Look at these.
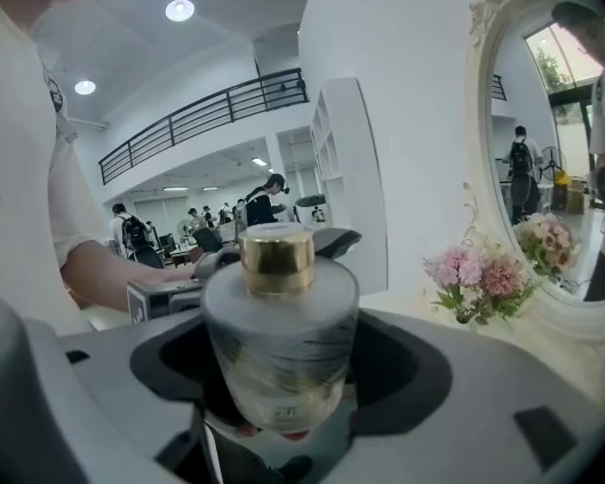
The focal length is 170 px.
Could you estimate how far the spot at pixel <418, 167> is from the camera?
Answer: Estimated at 0.608 m.
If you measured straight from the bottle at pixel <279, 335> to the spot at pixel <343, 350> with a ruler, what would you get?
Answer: Around 0.037 m, point to point.
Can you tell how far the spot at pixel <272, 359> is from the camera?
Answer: The depth is 0.069 m.
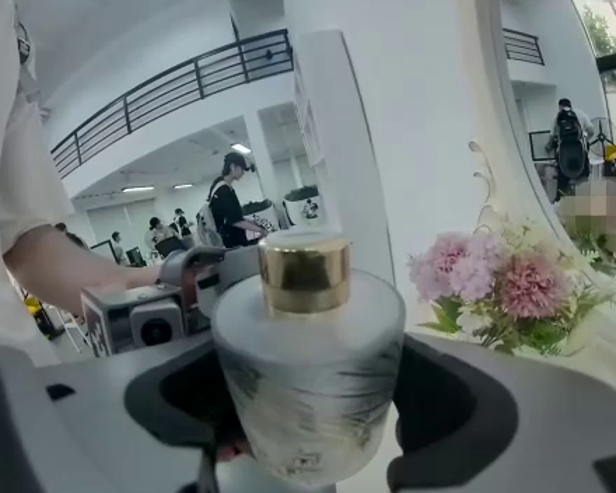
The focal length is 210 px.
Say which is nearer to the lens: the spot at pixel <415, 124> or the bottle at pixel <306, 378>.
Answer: The bottle at pixel <306, 378> is in front.
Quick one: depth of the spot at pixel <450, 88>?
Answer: Depth: 0.309 m.
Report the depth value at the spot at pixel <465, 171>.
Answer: Roughly 0.362 m.
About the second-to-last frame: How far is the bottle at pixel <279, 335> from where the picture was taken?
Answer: Close to 0.067 m.
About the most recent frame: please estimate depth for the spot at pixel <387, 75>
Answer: Approximately 0.540 m.
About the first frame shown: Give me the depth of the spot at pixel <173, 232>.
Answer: It's about 5.188 m away.
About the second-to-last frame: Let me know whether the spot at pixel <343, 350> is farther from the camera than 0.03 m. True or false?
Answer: true
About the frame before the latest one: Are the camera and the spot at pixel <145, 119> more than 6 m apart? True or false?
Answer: false
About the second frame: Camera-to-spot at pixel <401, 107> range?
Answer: It's roughly 0.539 m from the lens.
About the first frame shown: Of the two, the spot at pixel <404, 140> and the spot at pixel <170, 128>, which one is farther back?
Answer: The spot at pixel <170, 128> is further.
